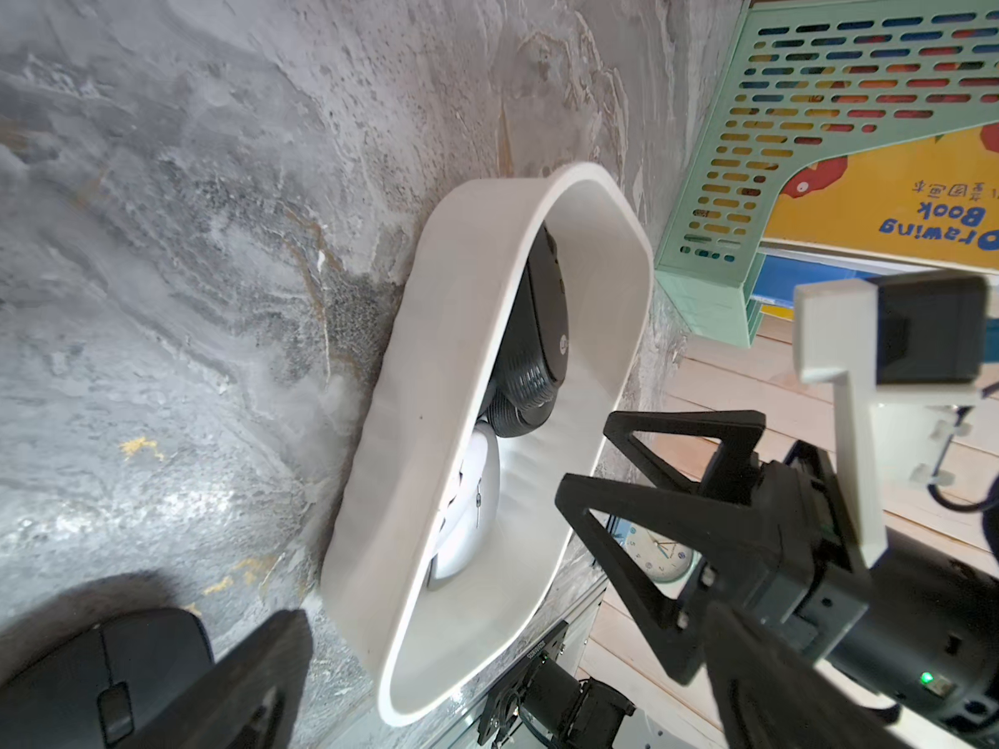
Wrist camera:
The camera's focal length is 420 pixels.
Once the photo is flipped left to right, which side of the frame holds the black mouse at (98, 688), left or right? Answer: right
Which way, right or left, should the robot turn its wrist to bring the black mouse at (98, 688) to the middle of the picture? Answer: left
